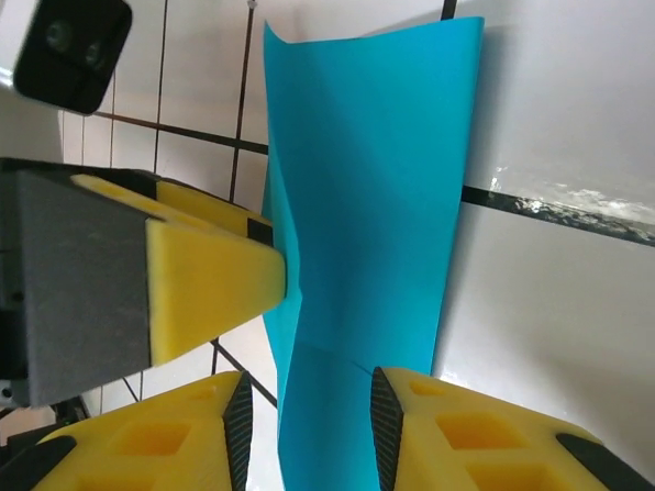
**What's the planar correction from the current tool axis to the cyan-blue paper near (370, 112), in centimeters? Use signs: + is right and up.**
(1.8, 4.7)

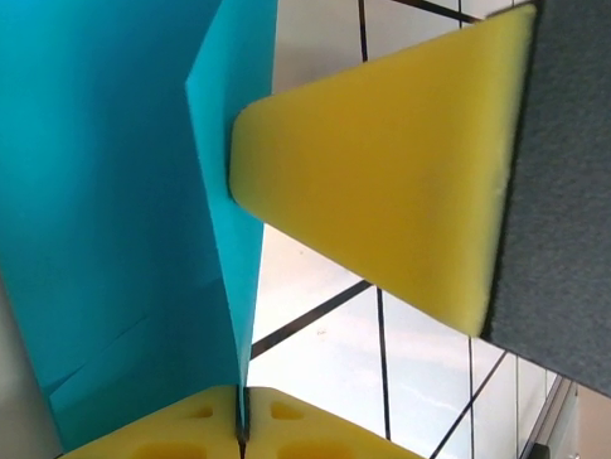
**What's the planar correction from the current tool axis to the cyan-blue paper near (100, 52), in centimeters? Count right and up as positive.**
(-2.7, 6.1)

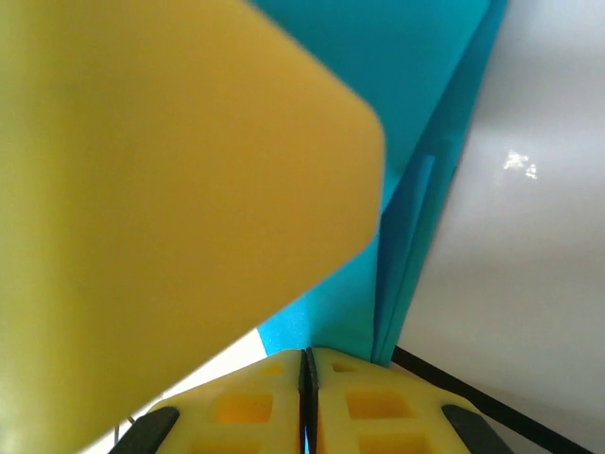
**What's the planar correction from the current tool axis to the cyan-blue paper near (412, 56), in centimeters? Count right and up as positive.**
(1.7, 7.1)

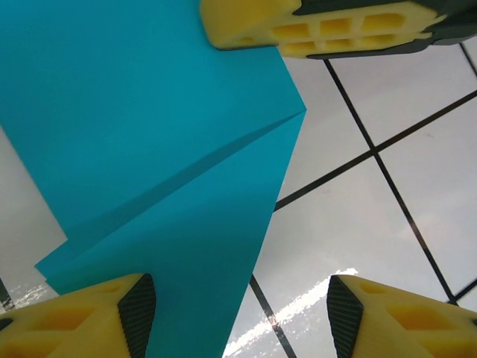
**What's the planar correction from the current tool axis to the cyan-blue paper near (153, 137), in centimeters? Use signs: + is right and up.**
(-3.1, 4.0)

